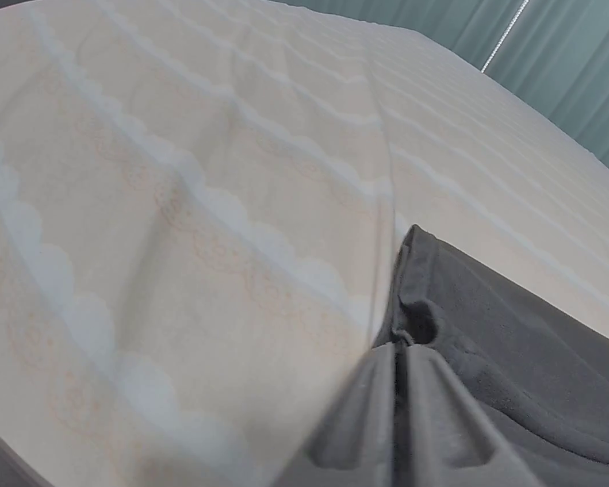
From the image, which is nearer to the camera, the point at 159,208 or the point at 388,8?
the point at 159,208

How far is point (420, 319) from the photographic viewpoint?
0.406 ft

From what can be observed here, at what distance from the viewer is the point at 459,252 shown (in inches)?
6.19

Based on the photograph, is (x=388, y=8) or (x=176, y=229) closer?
(x=176, y=229)

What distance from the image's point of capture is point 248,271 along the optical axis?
132 mm

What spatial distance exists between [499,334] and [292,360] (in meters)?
0.101

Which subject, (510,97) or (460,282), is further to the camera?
(510,97)

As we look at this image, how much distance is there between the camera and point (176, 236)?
13.1 cm

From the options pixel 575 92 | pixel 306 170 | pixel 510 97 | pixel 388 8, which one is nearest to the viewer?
pixel 306 170

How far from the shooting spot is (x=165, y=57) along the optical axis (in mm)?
226

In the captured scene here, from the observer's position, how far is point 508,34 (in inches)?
36.90

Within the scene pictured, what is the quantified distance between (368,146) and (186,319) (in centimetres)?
17.3

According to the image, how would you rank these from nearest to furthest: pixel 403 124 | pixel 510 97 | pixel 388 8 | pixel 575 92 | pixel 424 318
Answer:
pixel 424 318, pixel 403 124, pixel 510 97, pixel 575 92, pixel 388 8

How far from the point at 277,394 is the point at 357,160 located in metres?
0.155

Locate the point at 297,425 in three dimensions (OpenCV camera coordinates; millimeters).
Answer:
(-6, 63, 99)

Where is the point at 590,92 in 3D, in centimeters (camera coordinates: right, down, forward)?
(126.8, -68.4, 82.6)

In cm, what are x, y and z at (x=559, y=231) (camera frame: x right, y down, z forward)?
(26.2, -0.5, 23.6)

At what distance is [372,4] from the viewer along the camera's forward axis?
4.151 feet

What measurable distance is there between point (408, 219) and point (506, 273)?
82mm

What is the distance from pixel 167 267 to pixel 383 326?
3.63 inches

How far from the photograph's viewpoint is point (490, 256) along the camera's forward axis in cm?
18.0

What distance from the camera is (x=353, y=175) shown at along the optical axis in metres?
0.191

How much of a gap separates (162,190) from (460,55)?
1.544m
